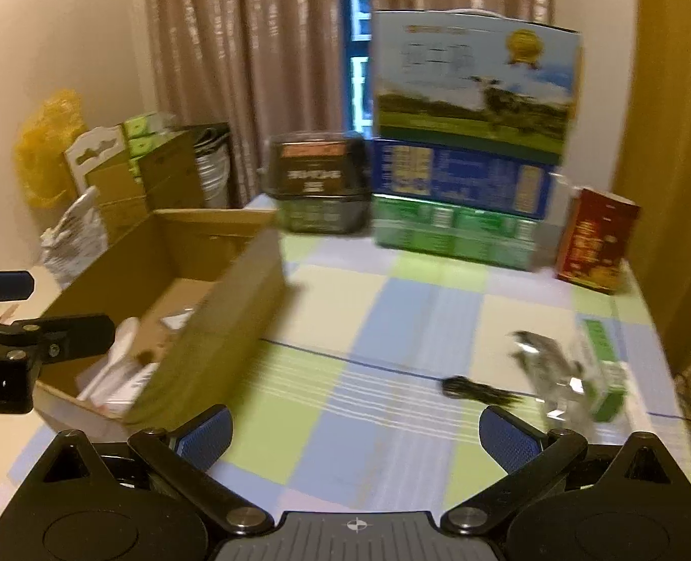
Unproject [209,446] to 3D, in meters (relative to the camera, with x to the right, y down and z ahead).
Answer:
(-0.042, 0.049, 0.101)

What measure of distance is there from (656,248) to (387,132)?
2.103ft

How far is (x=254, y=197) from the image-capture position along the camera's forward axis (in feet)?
5.88

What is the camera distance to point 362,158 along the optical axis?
0.61m

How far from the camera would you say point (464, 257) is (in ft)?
1.98

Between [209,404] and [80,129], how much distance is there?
57.53 inches

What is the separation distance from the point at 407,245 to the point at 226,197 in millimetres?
1340

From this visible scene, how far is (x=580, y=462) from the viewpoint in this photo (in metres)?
0.07

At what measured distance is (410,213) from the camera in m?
0.58

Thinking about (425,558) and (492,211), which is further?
(492,211)

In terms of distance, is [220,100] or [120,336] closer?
[120,336]

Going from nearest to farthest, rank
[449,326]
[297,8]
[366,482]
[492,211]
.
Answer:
[366,482]
[449,326]
[492,211]
[297,8]

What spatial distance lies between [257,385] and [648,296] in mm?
878

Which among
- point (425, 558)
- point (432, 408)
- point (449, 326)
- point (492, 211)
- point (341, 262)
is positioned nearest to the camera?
point (425, 558)

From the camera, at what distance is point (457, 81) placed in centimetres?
44.5

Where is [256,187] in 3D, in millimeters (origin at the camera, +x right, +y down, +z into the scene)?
(-431, -455, 1766)

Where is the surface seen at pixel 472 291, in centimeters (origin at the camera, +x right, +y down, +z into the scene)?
(18.6, 1.3, 53.6)

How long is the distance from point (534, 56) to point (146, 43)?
1950mm

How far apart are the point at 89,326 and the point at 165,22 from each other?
6.695ft

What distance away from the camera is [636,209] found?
0.41 metres

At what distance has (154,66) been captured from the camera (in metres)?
1.55

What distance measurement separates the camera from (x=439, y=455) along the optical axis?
334mm
